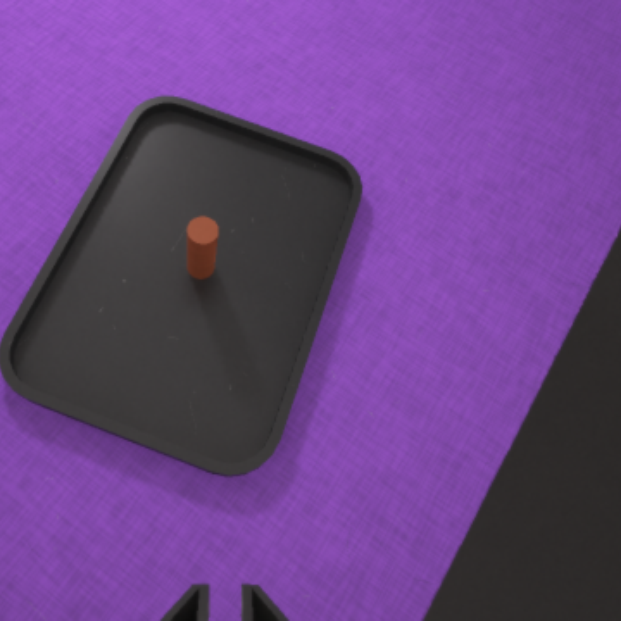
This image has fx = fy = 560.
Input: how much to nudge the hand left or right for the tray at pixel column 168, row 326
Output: left by 4.4 centimetres
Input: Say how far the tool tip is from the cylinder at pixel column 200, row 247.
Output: around 26.7 centimetres
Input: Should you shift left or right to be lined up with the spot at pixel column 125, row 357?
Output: left
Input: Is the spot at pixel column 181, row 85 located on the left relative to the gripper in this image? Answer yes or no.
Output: yes
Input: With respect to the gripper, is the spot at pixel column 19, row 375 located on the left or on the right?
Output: left
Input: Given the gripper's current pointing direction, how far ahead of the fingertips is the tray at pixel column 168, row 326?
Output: around 27.6 centimetres
